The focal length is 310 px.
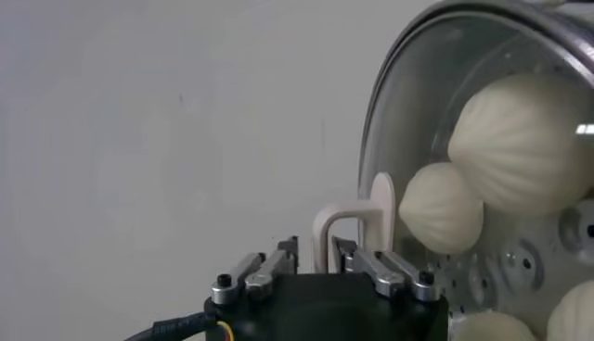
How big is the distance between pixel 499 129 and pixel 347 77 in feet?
1.097

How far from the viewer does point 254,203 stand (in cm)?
49.0

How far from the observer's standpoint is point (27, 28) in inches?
17.21

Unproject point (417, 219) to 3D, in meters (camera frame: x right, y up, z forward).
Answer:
(0.098, -0.038, 0.254)

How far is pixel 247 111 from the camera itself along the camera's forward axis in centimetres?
46.7

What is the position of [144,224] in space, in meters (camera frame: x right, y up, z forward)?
(-0.251, -0.083, 0.488)

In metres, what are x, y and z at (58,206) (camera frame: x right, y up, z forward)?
(-0.384, -0.052, 0.478)

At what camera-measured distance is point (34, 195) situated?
47.5 cm

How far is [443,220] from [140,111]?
438mm

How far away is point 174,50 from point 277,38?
155 millimetres

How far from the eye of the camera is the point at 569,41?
84mm

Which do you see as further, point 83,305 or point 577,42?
point 83,305

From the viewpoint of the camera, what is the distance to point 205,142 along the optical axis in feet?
1.547

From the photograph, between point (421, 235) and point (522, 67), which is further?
point (421, 235)

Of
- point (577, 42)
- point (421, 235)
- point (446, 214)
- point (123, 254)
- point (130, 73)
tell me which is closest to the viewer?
point (577, 42)

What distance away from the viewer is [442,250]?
0.245 metres

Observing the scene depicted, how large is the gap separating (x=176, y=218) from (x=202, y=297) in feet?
0.473

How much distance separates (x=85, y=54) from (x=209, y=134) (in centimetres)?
21.3

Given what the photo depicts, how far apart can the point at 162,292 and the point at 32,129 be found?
324 millimetres

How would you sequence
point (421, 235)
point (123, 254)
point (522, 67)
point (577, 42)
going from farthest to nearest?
point (123, 254) > point (421, 235) > point (522, 67) > point (577, 42)

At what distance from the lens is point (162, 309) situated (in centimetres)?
51.4

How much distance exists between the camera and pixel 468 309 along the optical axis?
0.834 ft

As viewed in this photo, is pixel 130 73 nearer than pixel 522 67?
No
